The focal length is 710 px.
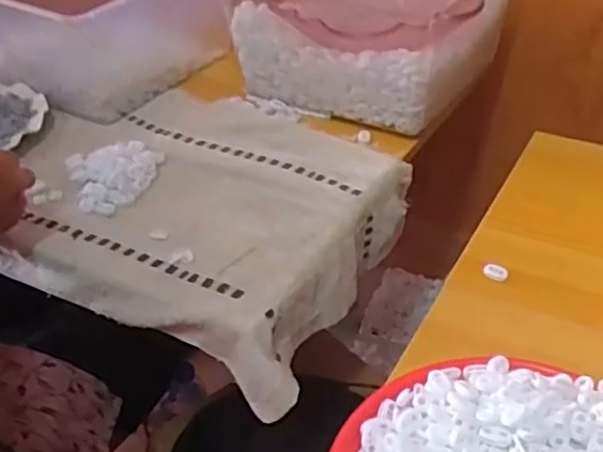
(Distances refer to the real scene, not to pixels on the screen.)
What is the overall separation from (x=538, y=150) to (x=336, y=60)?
0.242m

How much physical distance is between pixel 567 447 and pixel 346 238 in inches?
12.14

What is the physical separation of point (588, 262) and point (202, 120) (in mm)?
464

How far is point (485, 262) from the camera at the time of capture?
0.638 m

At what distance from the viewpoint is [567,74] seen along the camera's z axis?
0.961m

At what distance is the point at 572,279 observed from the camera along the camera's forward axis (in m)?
0.631

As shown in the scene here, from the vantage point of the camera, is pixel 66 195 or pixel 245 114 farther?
pixel 245 114

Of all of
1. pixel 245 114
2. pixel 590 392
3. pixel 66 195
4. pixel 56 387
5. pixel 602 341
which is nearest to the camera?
pixel 590 392

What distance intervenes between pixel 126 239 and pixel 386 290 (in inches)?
25.24

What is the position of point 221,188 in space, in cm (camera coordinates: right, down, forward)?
(-8.2, -3.6, 75.1)

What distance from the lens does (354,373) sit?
835mm

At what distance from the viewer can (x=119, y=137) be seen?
0.824 meters

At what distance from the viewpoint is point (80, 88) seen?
86.5 centimetres

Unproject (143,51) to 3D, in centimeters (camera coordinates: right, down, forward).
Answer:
(-18.0, -19.7, 85.6)

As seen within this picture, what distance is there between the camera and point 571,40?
0.935 meters

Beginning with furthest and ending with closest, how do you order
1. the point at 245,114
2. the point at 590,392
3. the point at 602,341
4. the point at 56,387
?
1. the point at 245,114
2. the point at 56,387
3. the point at 602,341
4. the point at 590,392

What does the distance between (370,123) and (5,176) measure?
39.3 cm

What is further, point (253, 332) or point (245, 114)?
point (245, 114)

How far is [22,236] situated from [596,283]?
548 millimetres

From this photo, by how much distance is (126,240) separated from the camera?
2.266ft

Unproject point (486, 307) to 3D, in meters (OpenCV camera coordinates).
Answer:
(0.161, 0.071, 0.598)

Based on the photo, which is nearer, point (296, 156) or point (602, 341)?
point (602, 341)

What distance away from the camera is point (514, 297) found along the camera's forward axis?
0.609 metres
